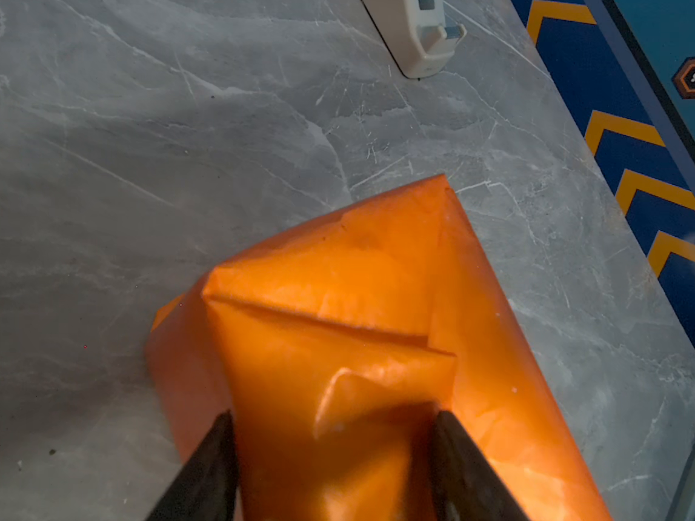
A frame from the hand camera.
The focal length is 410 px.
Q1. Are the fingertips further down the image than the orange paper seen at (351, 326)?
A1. Yes.

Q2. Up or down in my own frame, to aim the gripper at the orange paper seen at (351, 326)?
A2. Up.

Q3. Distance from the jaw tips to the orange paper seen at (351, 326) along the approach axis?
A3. 0.8 cm.

